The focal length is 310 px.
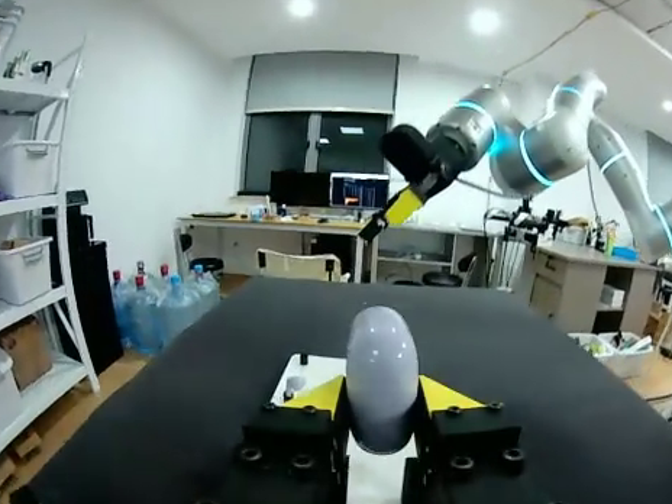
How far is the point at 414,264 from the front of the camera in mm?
2609

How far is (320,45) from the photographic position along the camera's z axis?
8.234 ft

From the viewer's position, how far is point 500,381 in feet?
1.063

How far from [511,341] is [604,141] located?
0.539 meters

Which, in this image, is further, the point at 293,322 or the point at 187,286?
the point at 187,286

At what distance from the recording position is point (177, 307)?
150.3 centimetres

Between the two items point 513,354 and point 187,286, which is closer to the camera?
point 513,354

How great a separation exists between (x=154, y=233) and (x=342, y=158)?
1870mm

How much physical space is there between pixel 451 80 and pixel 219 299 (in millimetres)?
2813

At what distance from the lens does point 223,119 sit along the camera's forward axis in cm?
293.8

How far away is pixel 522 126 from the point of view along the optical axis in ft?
1.367

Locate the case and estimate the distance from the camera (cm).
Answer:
[381,371], 8.5 cm

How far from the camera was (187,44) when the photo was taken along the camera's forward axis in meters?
2.029

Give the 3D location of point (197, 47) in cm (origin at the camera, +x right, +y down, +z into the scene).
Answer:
(-138.1, -191.2, 218.6)

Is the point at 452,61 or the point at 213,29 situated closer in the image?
the point at 213,29

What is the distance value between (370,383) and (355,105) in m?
3.050

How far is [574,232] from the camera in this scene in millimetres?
1942

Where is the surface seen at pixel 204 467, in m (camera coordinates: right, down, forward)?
(-0.121, 0.180, 0.197)
